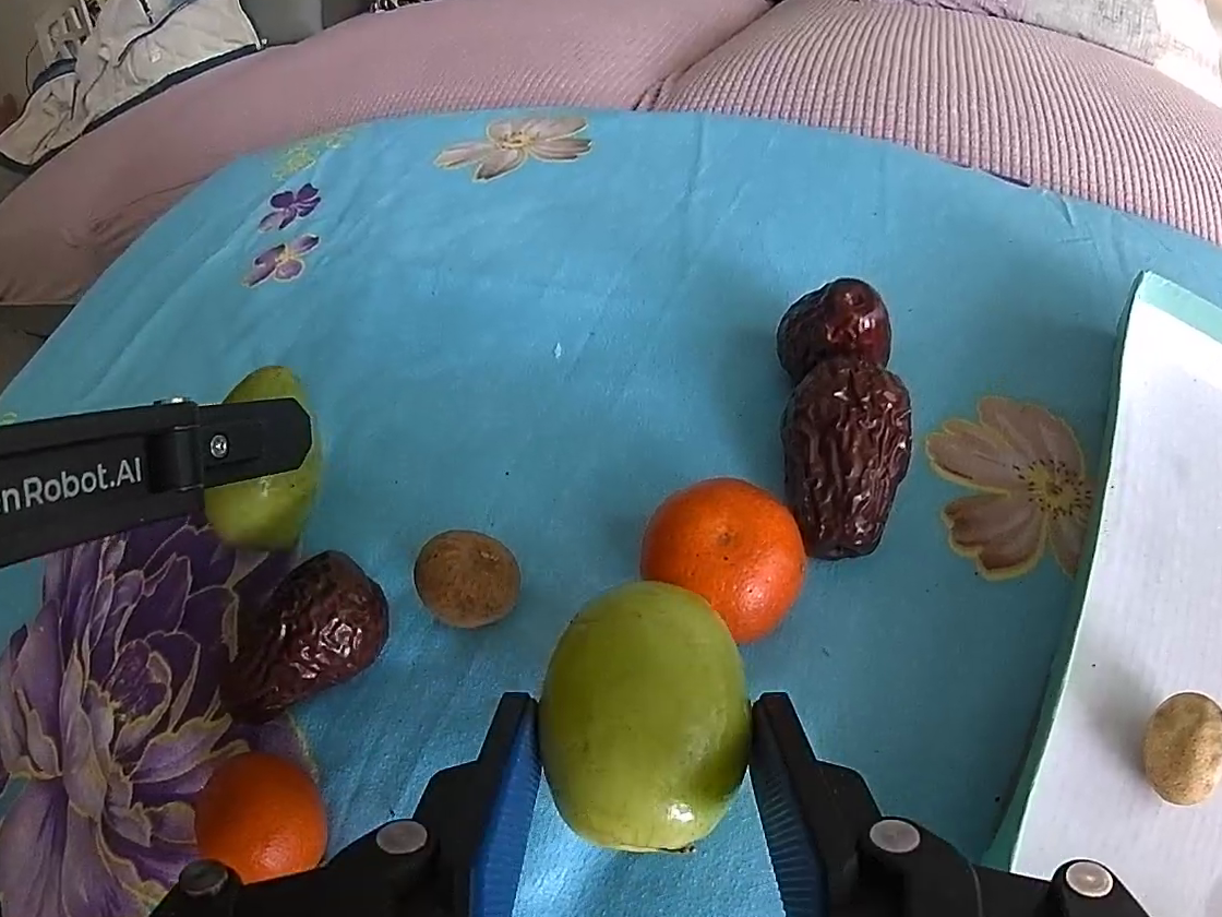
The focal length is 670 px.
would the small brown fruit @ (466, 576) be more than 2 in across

nope

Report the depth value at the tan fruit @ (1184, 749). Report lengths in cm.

The depth is 10.8 cm.

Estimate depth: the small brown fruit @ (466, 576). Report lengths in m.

0.158 m, roughly.

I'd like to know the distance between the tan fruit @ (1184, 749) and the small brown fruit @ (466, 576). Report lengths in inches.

About 6.9 in apart.

